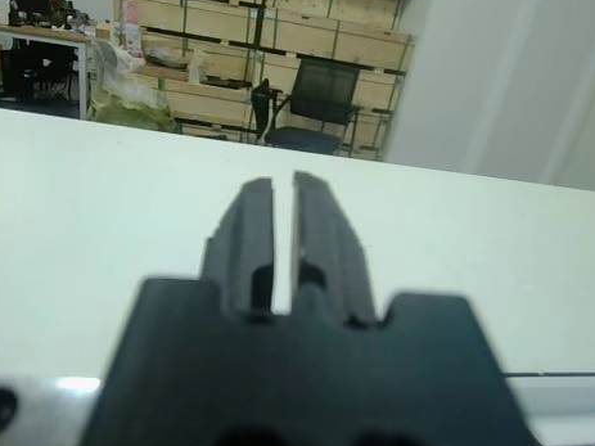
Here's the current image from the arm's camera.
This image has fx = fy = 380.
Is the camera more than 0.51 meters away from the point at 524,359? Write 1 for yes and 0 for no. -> 0
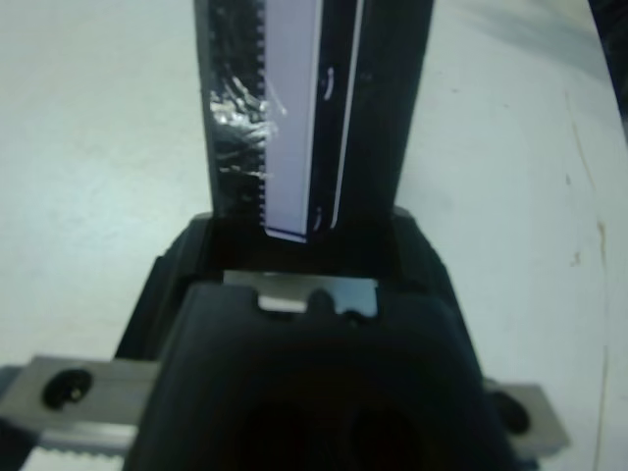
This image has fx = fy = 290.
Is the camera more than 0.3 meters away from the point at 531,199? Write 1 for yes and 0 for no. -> 0
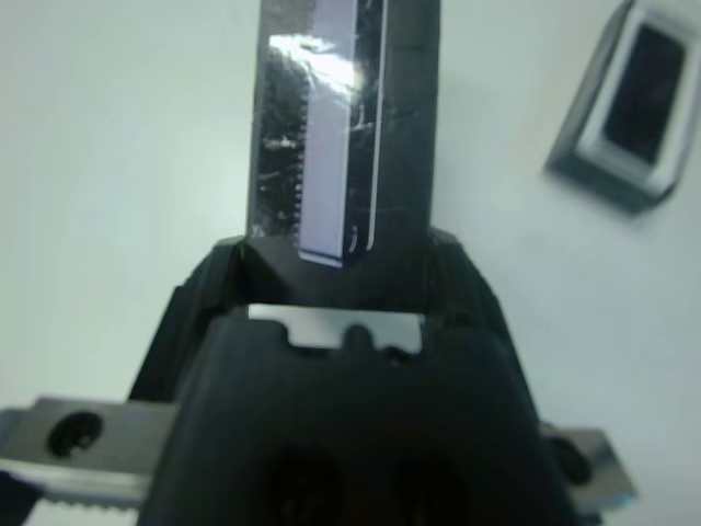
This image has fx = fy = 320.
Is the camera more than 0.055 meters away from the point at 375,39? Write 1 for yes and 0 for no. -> 1
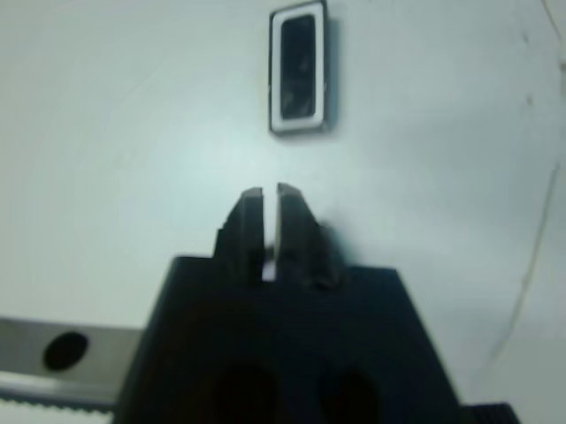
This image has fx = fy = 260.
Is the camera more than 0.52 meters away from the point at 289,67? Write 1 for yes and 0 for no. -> 0
